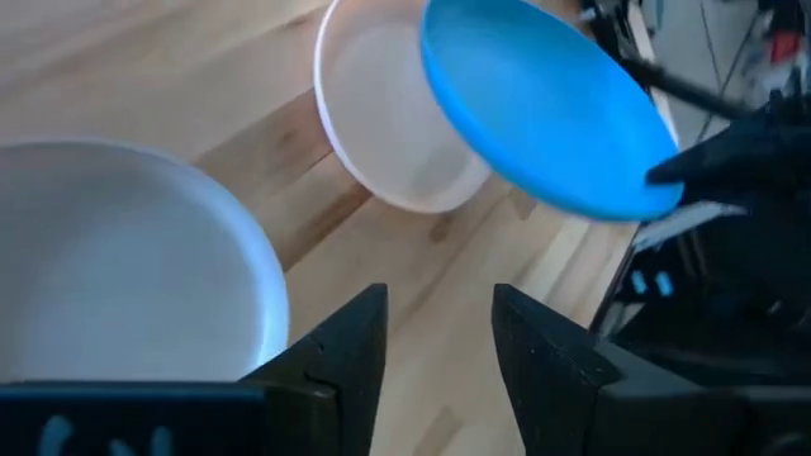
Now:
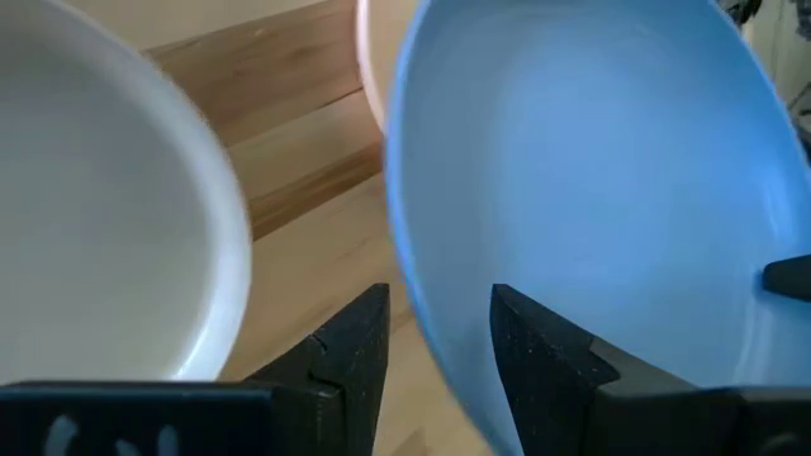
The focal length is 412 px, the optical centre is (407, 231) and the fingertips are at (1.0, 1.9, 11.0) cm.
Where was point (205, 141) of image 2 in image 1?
[239, 211]
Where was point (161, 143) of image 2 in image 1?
[209, 219]
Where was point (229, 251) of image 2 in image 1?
[268, 284]
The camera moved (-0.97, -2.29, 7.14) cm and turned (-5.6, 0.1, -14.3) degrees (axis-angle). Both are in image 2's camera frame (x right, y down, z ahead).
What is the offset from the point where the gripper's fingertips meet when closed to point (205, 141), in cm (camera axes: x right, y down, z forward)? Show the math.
Match in image 1: (239, 211)
Lens distortion: small
Corrected for the turn = (239, 211) rotated by (5.6, -0.1, 14.3) degrees = (251, 129)
Parallax in x = 251 − 205 = 46 px
Pixels from centre = 251 − 407 = -156 px
Depth = (focal length × move right − pixels from centre × move ahead) ÷ parallax = (412 × (-0.97) − (-156) × 7.14) ÷ 46 = (-399.64 − (-1113.84)) ÷ 46 = 714.2 ÷ 46 = 15.5 cm
Right of the camera = (x − centre x) × depth ÷ focal length = (205 − 407) × 15.5 ÷ 412 = -7.6 cm
Down from the camera = (y − centre y) × depth ÷ focal length = (141 − 231) × 15.5 ÷ 412 = -3.4 cm
Offset = (right, down, depth) − fingertips = (-7.6, -3.4, 15.5) − (1.0, 1.9, 11.0) = (-8.6, -5.3, 4.5) cm
Between the fingers? no
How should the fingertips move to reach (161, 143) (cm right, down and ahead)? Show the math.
Match in image 1: (209, 219)
Lens distortion: small
Corrected for the turn = (209, 219) rotated by (5.6, -0.1, 14.3) degrees = (220, 129)
Parallax in x = 220 − 161 = 59 px
Pixels from centre = 220 − 407 = -187 px
Depth = (focal length × move right − pixels from centre × move ahead) ÷ parallax = (412 × (-0.97) − (-187) × 7.14) ÷ 59 = (-399.64 − (-1335.18)) ÷ 59 = 935.54 ÷ 59 = 15.9 cm
Right of the camera = (x − centre x) × depth ÷ focal length = (161 − 407) × 15.9 ÷ 412 = -9.5 cm
Down from the camera = (y − centre y) × depth ÷ focal length = (143 − 231) × 15.9 ÷ 412 = -3.4 cm
Offset = (right, down, depth) − fingertips = (-9.5, -3.4, 15.9) − (1.0, 1.9, 11.0) = (-10.5, -5.3, 4.9) cm
Between the fingers? no
